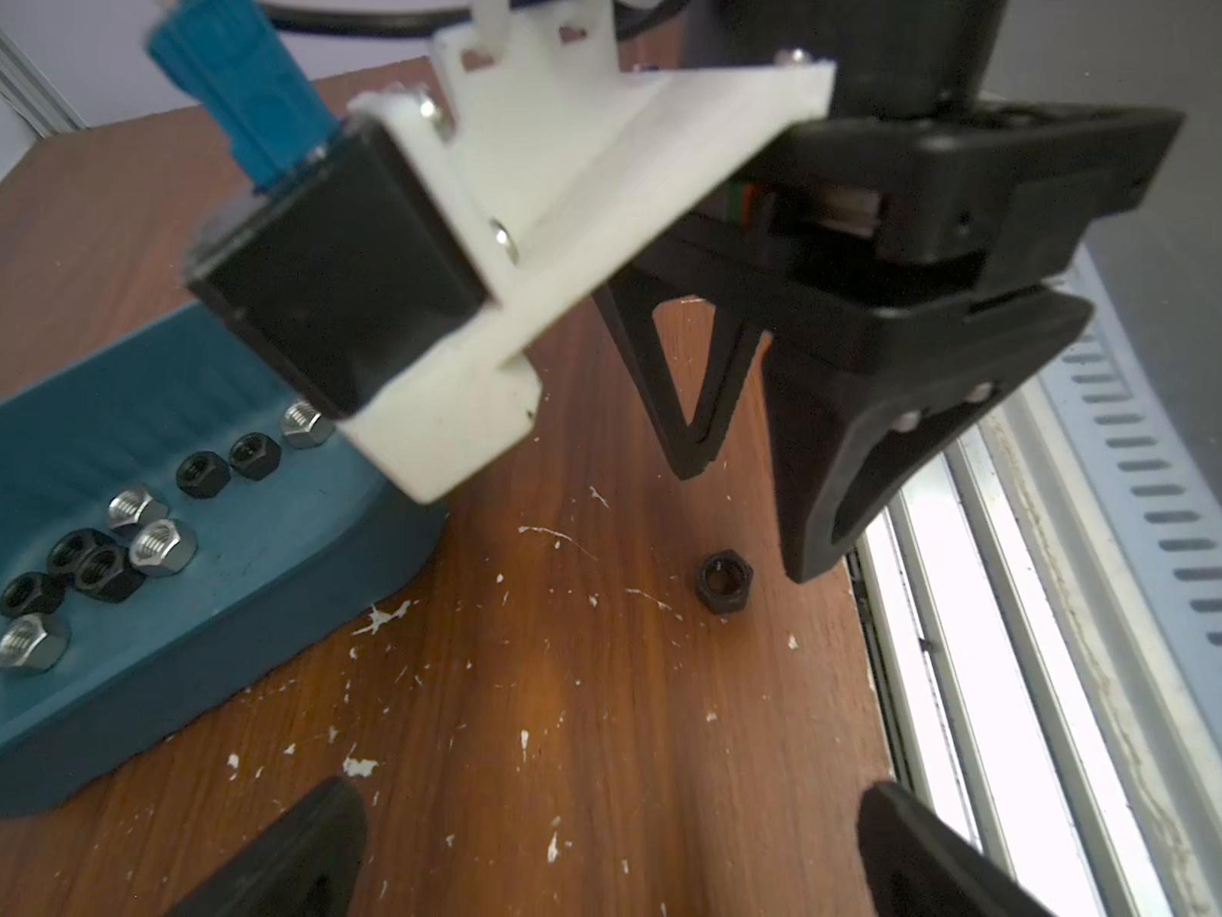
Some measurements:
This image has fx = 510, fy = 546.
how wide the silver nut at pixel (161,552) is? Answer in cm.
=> About 2.7 cm.
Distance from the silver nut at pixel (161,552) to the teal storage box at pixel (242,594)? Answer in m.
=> About 0.125 m.
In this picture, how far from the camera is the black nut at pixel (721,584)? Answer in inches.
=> About 8.2 in.
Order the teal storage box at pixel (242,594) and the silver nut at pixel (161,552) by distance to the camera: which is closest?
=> The teal storage box.
